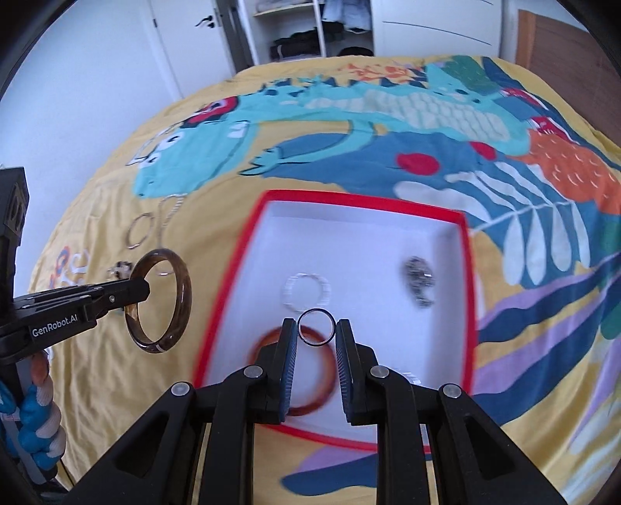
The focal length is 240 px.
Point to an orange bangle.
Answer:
(326, 396)

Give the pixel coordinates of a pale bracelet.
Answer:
[307, 291]

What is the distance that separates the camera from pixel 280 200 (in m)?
0.243

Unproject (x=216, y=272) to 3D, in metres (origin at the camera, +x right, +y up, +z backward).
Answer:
(-0.108, -0.008, -0.247)

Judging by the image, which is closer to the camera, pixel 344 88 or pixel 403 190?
pixel 403 190

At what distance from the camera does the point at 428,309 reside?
19.4cm

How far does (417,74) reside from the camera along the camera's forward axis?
1.692ft

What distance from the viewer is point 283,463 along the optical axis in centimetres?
14.2

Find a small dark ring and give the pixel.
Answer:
[316,327]

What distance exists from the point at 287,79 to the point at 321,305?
2.228 ft

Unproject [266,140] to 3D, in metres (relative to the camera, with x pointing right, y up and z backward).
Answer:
(-0.087, 0.218, -0.375)

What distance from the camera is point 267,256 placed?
0.800ft

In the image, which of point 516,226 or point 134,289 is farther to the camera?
point 516,226

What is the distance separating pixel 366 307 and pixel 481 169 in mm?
271

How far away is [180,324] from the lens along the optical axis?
0.406ft

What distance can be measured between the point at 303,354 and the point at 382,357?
0.215ft

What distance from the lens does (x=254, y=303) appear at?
8.69 inches

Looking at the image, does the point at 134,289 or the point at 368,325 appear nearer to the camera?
the point at 134,289

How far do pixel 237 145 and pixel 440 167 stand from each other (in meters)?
0.347

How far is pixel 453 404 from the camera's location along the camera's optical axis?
2.25 inches
